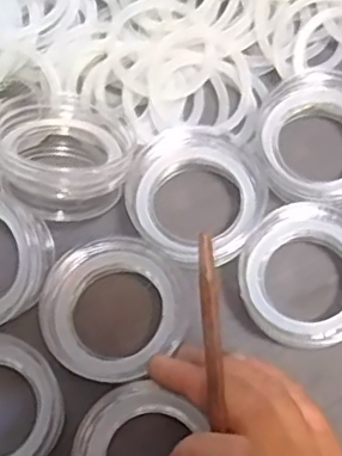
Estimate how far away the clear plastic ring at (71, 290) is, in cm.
34.2
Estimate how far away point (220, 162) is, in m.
0.343
